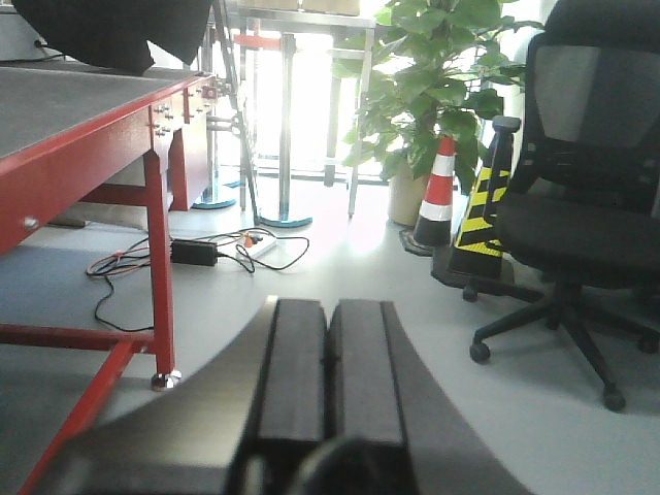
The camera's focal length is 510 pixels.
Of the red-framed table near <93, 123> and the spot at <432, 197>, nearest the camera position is the red-framed table near <93, 123>.
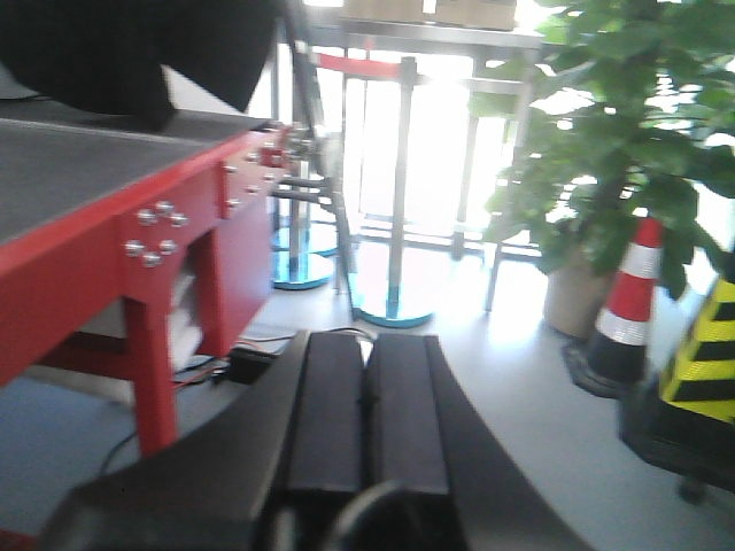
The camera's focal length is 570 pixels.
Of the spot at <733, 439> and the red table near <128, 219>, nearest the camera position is the red table near <128, 219>.
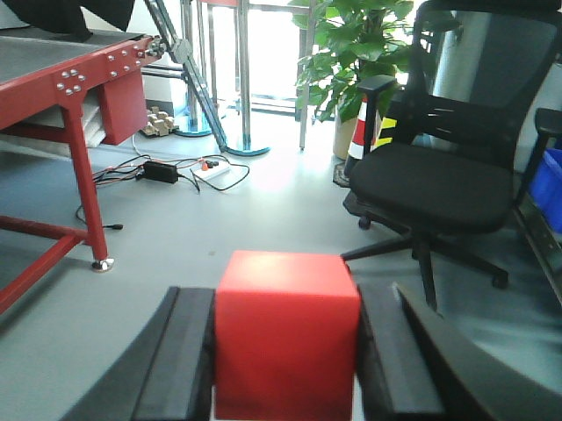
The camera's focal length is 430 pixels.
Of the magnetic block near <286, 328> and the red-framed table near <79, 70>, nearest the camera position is the magnetic block.
